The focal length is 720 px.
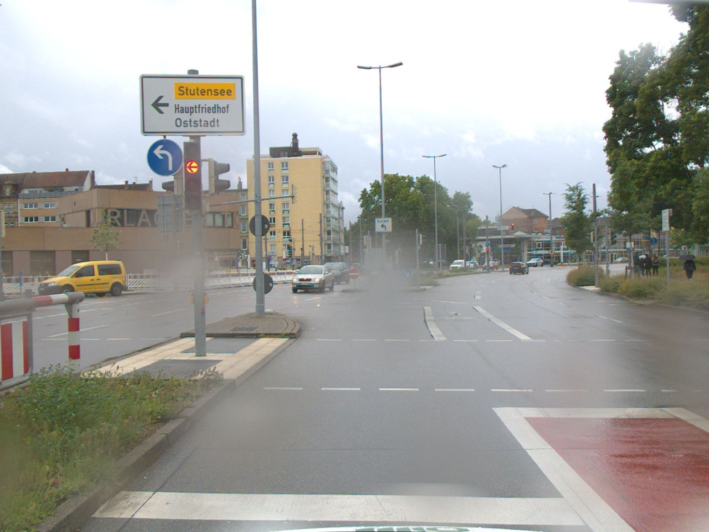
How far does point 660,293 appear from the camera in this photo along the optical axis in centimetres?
2611

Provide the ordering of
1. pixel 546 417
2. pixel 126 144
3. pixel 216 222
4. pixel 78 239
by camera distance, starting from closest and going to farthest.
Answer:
1. pixel 546 417
2. pixel 126 144
3. pixel 78 239
4. pixel 216 222

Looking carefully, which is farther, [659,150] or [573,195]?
[573,195]

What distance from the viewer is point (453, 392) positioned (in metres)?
8.71

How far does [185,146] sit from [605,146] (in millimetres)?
49051

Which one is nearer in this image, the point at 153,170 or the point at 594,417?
the point at 594,417

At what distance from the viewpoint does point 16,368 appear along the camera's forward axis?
7.01 metres

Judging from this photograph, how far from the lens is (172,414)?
670cm

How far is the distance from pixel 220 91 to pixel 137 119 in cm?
146

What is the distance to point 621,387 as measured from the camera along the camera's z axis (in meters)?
9.02

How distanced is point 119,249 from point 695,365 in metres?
46.1

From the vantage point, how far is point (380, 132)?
4041 cm

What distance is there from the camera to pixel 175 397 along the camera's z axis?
727 centimetres

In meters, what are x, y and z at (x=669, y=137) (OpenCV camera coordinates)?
(21.05, -8.19, 47.26)

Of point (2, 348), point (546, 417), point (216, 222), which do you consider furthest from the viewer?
point (216, 222)

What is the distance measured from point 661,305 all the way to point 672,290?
68 centimetres

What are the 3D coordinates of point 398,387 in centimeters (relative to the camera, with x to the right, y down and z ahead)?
(55, 146, 900)

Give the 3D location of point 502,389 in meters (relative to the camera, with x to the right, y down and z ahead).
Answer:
(1.86, 1.48, 8.95)

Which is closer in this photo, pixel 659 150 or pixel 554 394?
pixel 554 394

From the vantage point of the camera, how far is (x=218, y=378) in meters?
8.60

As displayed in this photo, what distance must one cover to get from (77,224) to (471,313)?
154 ft

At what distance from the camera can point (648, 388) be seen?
29.2 feet

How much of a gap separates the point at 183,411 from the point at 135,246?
5494 cm
